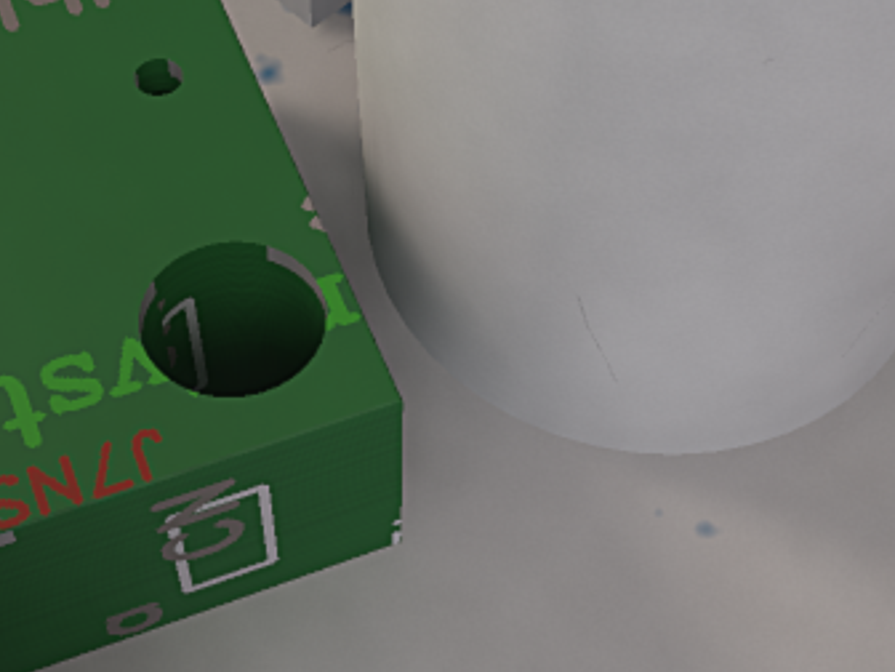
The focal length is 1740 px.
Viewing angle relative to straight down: 33°
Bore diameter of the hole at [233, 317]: 1.3 inches
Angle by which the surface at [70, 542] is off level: 90°
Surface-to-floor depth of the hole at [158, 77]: 0.4 inches
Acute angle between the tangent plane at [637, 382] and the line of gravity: 2°
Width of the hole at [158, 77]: 0.4 inches
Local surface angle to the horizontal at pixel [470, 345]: 88°
